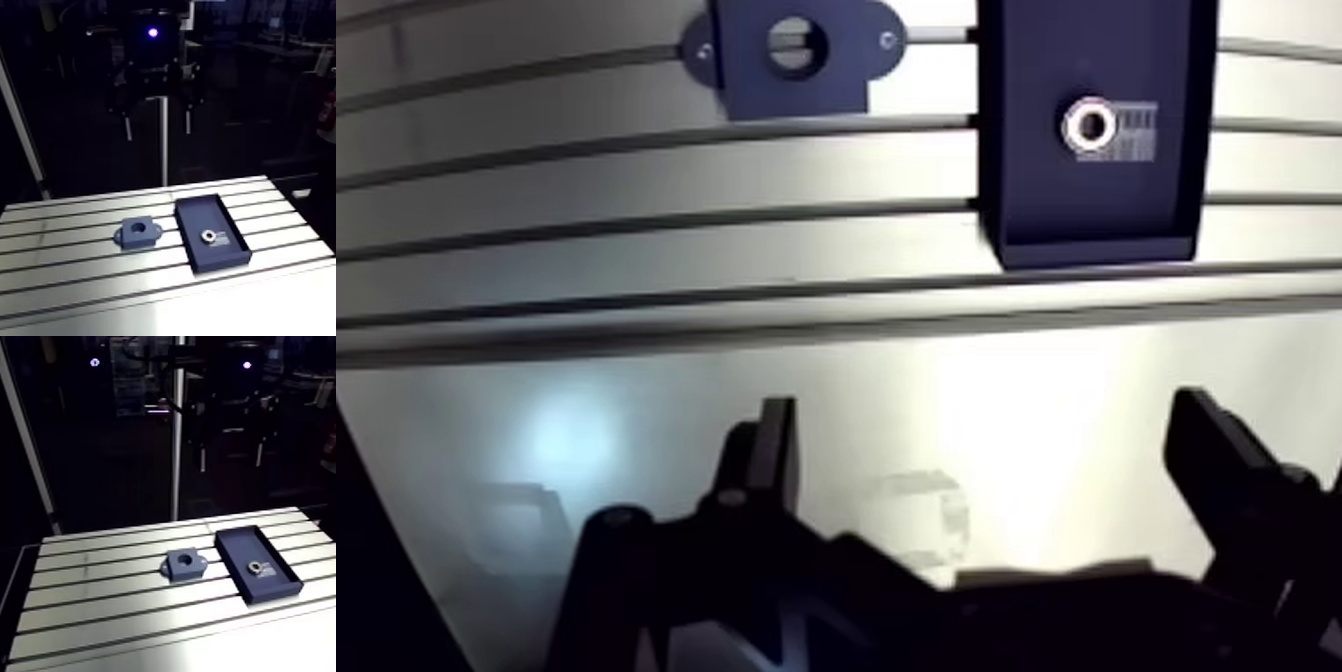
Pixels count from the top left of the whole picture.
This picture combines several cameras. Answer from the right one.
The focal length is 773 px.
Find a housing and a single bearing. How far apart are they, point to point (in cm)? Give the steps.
Housing: at (816, 85), depth ~ 38.3 cm
Single bearing: at (1090, 127), depth ~ 41.6 cm
Offset in the image plane ~ 15.5 cm
Depth offset = 41.6 - 38.3 = 3.3 cm
Straight-line distance = sqrt(offset in the image plane**2 + depth offset**2) = sqrt(15.5**2 + 3.3**2) = 15.8 cm
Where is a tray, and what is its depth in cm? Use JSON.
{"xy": [1090, 210], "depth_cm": 44.2}
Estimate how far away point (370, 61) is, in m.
0.38
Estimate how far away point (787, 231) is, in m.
0.45
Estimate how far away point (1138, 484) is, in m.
0.55
